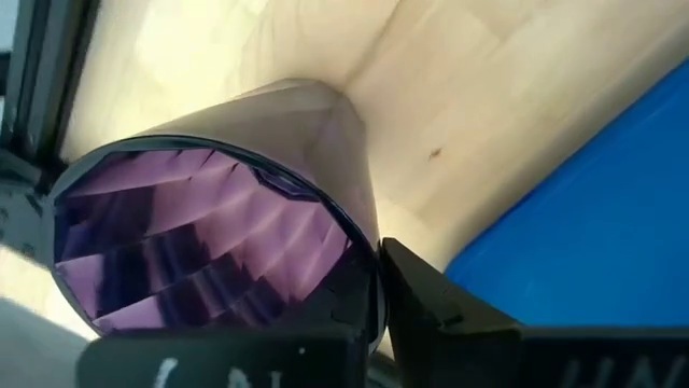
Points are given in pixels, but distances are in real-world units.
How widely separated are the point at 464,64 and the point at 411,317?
130mm

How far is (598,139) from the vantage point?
0.17 m

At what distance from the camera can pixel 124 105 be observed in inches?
7.74

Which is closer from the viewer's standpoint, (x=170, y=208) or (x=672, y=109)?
(x=170, y=208)

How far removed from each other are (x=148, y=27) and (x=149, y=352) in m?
0.19

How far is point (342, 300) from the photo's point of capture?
0.07m

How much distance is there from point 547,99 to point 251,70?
14.4 centimetres

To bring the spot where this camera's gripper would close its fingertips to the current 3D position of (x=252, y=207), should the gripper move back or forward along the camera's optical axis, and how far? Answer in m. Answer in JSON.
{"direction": "forward", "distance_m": 0.048}

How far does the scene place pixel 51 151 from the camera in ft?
0.72

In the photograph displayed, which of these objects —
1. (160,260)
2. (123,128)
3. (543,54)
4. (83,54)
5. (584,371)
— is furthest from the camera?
(123,128)

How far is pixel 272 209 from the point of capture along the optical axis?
161 millimetres

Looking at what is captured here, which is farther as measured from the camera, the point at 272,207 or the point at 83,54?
the point at 83,54

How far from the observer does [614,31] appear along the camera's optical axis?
14.5cm

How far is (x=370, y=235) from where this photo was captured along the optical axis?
0.09 m

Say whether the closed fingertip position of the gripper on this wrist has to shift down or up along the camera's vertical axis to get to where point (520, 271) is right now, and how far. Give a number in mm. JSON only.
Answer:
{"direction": "down", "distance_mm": 27}

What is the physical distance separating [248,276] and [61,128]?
0.17 metres

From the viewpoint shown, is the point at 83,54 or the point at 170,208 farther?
the point at 83,54

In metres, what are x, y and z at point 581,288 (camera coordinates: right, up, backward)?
(0.147, -0.057, -0.216)

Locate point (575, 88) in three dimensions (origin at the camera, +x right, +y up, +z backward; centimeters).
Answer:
(10.5, 5.0, -15.8)

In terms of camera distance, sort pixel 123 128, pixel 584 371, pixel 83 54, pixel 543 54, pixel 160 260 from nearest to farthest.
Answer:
1. pixel 584 371
2. pixel 160 260
3. pixel 543 54
4. pixel 83 54
5. pixel 123 128

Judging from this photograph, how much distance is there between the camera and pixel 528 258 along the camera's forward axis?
210mm

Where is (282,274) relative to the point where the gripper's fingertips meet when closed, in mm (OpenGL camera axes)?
(-37, -13, -34)

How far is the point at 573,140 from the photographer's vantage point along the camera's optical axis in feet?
0.56

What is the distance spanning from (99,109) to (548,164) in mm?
251

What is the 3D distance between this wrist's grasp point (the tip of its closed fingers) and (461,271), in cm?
13.1

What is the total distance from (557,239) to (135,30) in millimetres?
255

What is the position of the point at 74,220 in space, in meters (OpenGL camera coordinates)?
(-0.078, -0.007, -0.099)
